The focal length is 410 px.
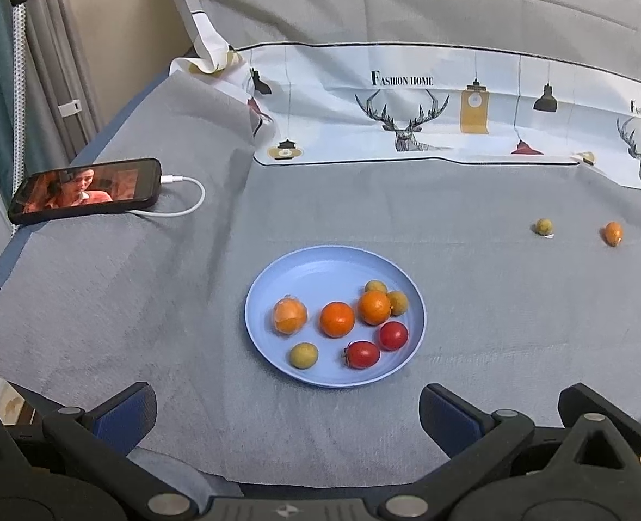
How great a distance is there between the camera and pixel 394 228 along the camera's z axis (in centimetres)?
57.4

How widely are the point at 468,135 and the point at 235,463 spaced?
73.2 cm

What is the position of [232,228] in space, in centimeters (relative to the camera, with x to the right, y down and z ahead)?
(-11.9, -4.4, 54.1)

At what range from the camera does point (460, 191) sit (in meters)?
0.642

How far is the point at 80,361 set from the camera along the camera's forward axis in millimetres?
248

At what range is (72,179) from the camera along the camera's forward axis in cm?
35.6

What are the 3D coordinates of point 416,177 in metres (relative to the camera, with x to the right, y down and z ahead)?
(0.164, -0.141, 0.666)

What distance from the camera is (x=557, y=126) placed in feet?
2.427

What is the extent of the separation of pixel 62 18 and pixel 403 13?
32.00 inches

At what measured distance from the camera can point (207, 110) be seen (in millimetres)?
521

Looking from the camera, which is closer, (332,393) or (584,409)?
(584,409)

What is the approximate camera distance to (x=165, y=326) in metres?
0.339

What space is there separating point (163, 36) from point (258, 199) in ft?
1.932

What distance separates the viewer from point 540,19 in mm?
618

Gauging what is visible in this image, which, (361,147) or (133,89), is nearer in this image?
(361,147)

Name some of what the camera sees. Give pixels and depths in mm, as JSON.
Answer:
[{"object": "round pale-blue plastic plate", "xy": [270, 279], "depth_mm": 472}, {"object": "grey-cloth-covered tabletop", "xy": [139, 306], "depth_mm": 311}]

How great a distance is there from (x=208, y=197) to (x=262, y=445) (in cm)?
28.2

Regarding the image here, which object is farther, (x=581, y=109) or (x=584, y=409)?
(x=581, y=109)
